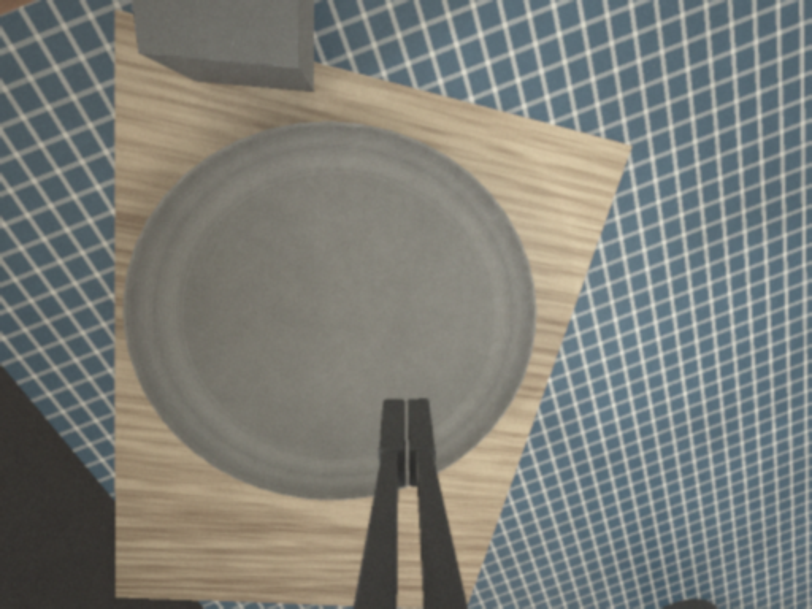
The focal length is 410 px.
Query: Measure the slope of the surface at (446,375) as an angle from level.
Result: About 0°.
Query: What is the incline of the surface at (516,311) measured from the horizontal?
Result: About 31°.
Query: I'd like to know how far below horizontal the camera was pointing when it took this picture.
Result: About 70°.
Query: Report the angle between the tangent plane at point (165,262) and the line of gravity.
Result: About 65°.
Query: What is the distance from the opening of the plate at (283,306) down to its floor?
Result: About 15mm.
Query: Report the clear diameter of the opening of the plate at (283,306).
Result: About 227mm.
